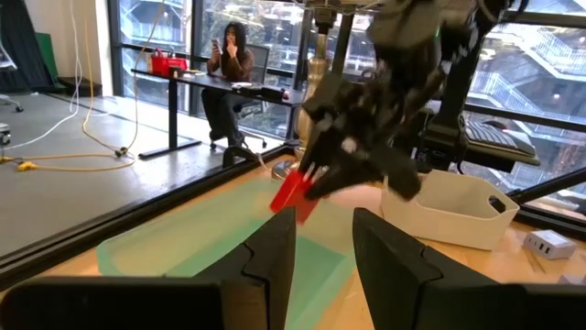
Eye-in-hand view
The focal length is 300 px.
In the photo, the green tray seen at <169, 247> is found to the left of the gripper.
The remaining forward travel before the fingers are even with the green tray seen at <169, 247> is 207 millimetres.
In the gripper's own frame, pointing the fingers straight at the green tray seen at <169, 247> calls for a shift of 164 millimetres left and 158 millimetres down.
